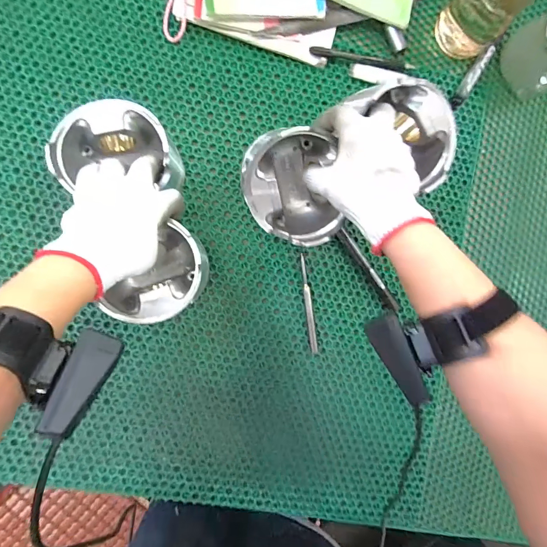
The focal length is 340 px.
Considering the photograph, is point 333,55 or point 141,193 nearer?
point 141,193

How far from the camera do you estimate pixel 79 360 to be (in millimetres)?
248

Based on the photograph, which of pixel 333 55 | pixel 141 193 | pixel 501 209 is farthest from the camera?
pixel 501 209

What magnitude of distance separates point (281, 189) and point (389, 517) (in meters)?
0.464

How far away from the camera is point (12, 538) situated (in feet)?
2.296

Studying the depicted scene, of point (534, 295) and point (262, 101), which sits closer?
point (262, 101)

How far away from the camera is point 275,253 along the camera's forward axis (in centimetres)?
44.9

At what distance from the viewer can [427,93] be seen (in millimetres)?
309

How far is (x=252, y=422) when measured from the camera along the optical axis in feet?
1.501

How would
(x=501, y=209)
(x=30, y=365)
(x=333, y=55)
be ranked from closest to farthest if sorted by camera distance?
(x=30, y=365), (x=333, y=55), (x=501, y=209)

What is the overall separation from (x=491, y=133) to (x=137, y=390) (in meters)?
0.602

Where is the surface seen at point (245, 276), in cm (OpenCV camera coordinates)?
(-3.6, 0.2, 44.7)

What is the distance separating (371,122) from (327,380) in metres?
0.325

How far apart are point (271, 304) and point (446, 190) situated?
0.978ft

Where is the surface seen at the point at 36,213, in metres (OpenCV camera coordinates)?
(-0.288, -0.075, 0.418)

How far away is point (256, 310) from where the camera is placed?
1.474ft

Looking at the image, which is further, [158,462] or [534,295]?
[534,295]

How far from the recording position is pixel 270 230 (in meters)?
0.338

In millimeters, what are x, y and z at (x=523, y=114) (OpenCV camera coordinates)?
(371, -236, 469)

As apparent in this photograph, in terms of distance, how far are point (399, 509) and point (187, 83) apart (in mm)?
638

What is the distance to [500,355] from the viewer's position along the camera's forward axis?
213 mm

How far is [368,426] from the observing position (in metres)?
0.468

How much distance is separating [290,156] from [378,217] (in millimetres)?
140
